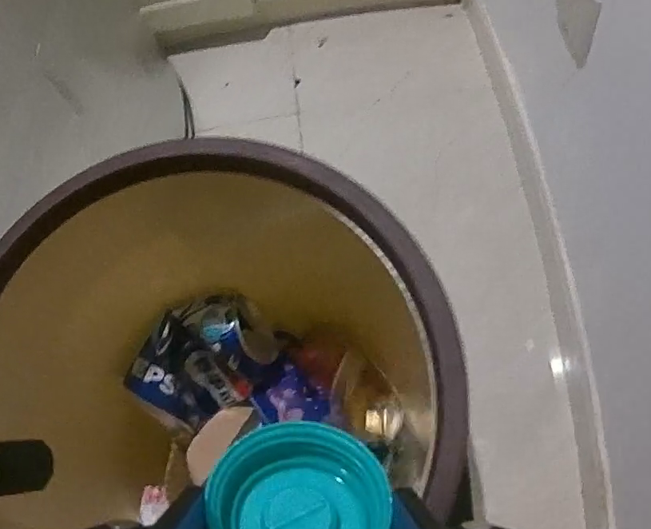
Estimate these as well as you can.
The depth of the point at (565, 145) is 64.2 centimeters.
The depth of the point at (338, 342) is 39.2 centimeters.
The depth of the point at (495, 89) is 87.8 centimeters.
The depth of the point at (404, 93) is 90.5 centimeters.
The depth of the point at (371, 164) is 86.2 centimeters.
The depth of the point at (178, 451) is 38.9 centimeters.
